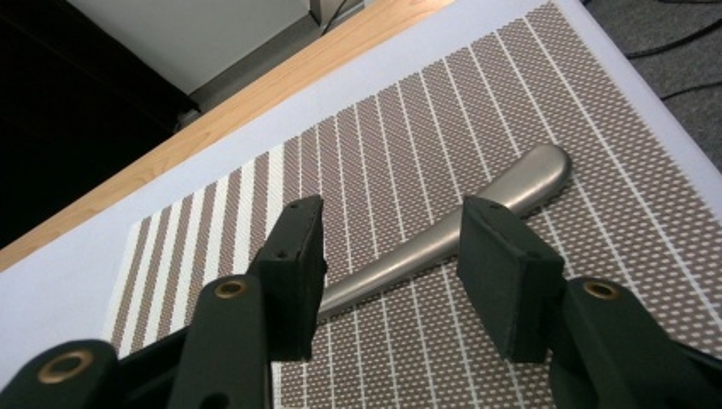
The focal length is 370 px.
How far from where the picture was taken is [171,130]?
4.589 feet

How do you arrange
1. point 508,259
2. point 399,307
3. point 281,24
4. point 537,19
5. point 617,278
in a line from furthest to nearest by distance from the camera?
point 281,24
point 537,19
point 399,307
point 617,278
point 508,259

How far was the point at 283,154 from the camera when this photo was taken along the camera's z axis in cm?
21.7

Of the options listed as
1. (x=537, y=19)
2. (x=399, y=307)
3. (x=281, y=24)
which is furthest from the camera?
(x=281, y=24)

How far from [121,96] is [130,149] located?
0.772 ft

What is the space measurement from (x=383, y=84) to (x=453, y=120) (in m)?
0.053

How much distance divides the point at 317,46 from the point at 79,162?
1479 millimetres

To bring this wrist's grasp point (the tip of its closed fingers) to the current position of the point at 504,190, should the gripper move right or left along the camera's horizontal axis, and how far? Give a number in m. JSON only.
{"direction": "right", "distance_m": 0.040}

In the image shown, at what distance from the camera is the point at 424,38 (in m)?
0.197

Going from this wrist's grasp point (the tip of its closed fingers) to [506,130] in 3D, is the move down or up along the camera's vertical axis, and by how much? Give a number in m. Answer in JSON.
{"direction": "up", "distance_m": 0.036}

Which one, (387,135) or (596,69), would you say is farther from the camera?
(387,135)

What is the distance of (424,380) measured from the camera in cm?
12.1

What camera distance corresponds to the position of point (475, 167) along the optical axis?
14.6 centimetres

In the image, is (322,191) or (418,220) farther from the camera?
(322,191)

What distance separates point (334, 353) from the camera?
0.142 metres

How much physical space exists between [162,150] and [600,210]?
1.213 ft

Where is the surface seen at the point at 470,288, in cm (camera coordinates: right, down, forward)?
(2.8, 2.1, 9.3)

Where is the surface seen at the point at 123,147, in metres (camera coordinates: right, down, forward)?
(-0.880, -0.210, 1.365)

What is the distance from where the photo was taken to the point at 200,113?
182.1cm

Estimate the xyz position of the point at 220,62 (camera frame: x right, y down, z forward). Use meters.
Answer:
(-0.651, -0.659, 1.715)

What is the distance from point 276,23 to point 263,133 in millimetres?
1584

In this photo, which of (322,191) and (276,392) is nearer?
(276,392)

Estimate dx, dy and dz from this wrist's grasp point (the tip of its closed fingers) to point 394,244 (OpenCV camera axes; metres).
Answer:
(0.005, 0.010, 0.038)

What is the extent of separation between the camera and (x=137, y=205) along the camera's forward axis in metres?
0.292

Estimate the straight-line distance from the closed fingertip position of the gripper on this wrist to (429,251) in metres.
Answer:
0.030

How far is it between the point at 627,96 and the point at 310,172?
0.140m

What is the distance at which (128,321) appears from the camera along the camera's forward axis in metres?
0.226
